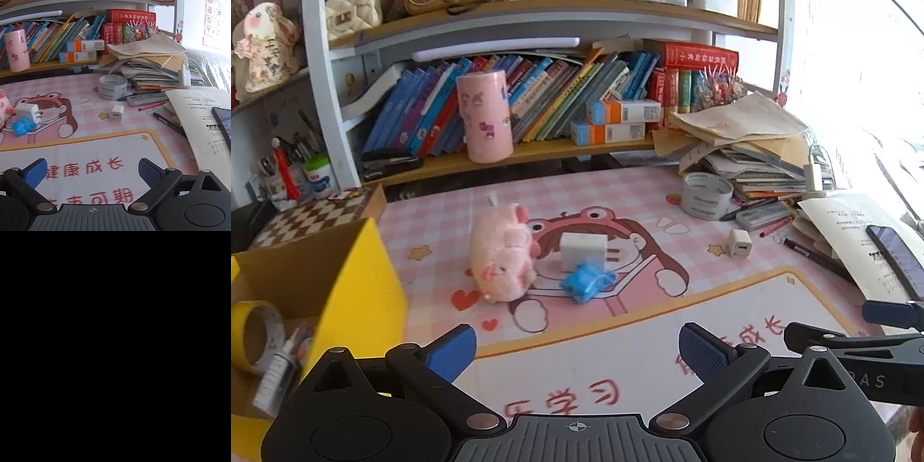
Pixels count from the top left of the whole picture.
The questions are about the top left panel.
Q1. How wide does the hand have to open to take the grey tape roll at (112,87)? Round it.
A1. Side to side, the width of the grey tape roll at (112,87) is about 3 in.

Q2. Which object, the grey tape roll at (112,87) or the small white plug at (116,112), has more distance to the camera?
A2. Given the grey tape roll at (112,87) and the small white plug at (116,112), the farther one from the lens is the grey tape roll.

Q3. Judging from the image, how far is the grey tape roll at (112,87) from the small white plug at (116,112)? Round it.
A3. Taking depth into account, the grey tape roll at (112,87) and the small white plug at (116,112) are 4 in apart.

